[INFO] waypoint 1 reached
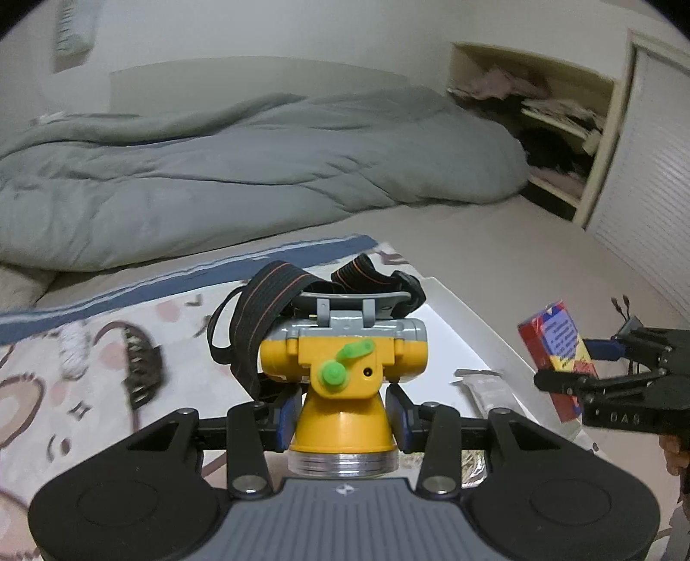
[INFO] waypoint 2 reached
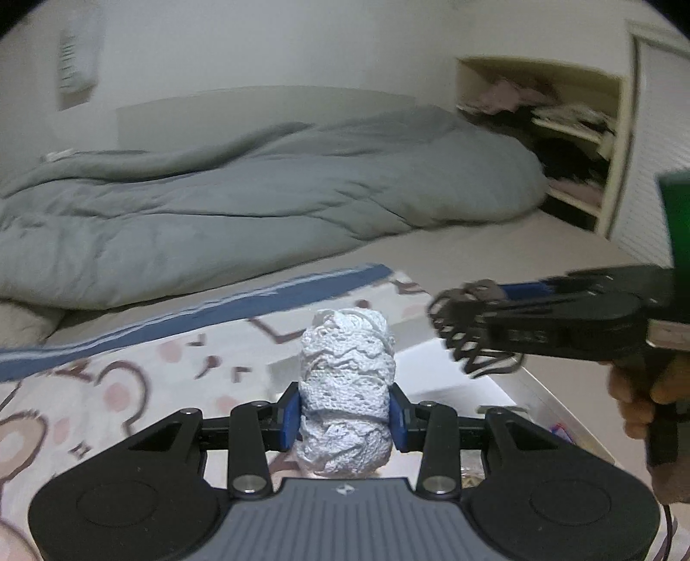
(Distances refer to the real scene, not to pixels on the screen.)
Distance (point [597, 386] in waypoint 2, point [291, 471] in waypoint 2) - 17.9 inches
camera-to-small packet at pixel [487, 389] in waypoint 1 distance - 14.2 inches
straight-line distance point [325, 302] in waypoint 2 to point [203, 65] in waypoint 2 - 36.6 inches
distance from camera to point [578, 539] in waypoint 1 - 1.4 inches
